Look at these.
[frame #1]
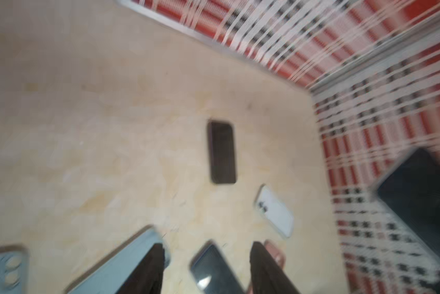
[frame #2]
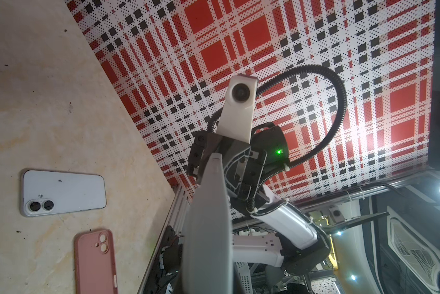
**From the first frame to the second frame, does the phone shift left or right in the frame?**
Left.

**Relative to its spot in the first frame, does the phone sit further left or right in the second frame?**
Left.

